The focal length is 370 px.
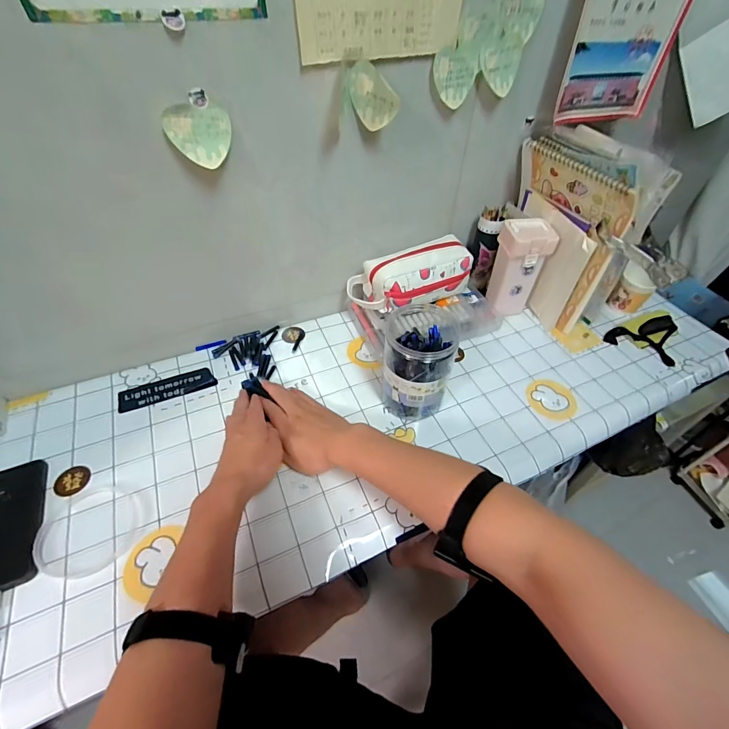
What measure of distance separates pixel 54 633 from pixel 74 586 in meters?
0.041

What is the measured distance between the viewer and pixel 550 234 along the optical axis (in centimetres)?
60.2

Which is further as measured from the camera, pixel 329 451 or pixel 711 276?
pixel 711 276

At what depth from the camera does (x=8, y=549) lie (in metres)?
0.448

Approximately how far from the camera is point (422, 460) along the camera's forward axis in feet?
1.311

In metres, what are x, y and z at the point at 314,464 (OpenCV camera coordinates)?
(-0.059, 0.124, 0.469)

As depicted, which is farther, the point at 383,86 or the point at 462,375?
the point at 462,375

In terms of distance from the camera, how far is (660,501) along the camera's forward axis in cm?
133.3

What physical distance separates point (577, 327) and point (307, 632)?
34.22 inches

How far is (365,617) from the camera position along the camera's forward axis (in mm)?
1164

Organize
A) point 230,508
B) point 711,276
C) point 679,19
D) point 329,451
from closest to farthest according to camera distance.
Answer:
point 230,508 → point 329,451 → point 679,19 → point 711,276

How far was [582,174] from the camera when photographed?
53.7 centimetres

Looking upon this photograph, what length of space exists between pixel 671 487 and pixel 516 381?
1.193m

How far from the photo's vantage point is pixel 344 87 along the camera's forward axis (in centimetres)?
47.2

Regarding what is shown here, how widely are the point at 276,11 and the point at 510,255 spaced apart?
1.491ft

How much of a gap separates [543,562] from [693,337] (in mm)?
690

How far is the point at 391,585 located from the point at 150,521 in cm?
95.1

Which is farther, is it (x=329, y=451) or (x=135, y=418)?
(x=135, y=418)

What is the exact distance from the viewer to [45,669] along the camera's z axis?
38.5 cm

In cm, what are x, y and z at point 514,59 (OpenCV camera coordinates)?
(21.6, -43.6, 52.0)

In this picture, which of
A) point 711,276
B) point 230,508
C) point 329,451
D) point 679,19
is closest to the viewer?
point 230,508

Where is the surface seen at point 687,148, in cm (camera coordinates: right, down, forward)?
(86.8, -57.9, 94.8)

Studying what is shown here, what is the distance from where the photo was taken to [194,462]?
1.732 ft
